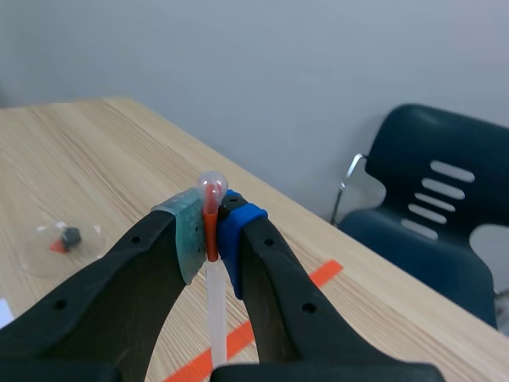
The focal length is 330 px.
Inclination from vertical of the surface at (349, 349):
77 deg
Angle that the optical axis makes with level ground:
32 deg
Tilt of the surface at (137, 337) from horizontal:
78 deg
